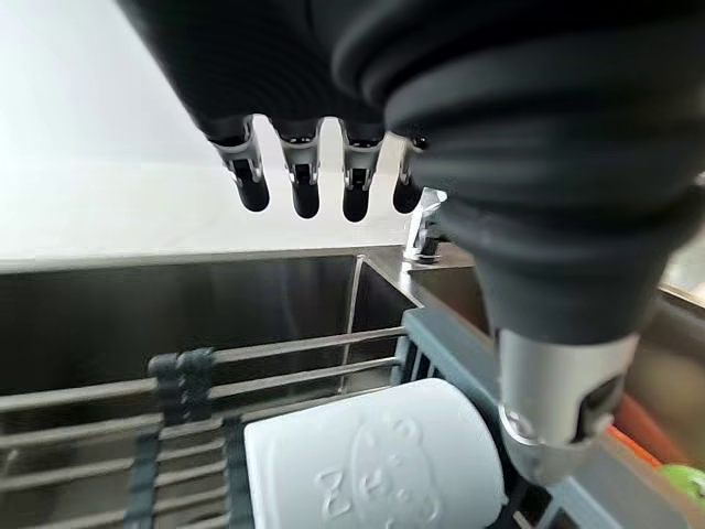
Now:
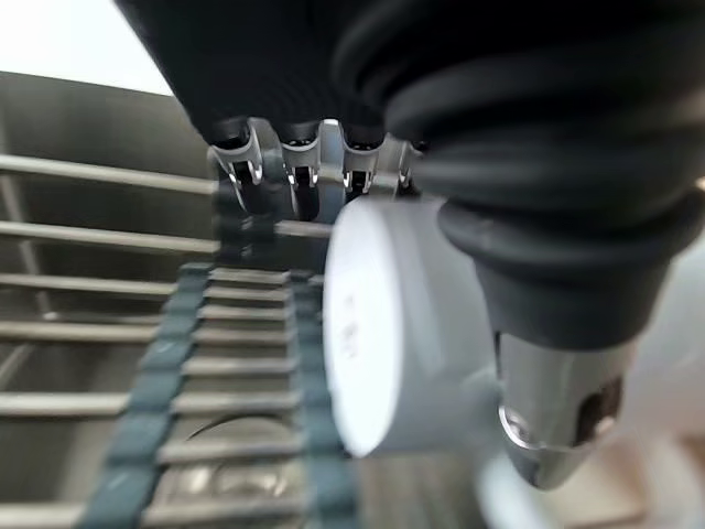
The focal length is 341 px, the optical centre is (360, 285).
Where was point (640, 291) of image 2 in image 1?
on the gripper
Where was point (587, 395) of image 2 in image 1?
on the gripper
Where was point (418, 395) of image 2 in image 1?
out of view
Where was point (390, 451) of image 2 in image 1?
out of view
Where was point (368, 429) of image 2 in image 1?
out of view
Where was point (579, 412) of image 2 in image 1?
on the gripper
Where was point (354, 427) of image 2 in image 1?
out of view
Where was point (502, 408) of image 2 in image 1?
on the gripper
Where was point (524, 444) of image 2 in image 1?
on the gripper
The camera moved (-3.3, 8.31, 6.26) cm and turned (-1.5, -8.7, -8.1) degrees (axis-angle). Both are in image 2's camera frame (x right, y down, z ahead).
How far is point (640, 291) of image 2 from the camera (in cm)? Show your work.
Match in image 1: it moves with the camera, so can't triangulate
Estimated depth ≈ 5.1 cm
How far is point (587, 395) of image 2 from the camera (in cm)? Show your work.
Match in image 1: it moves with the camera, so can't triangulate
Estimated depth ≈ 6.5 cm
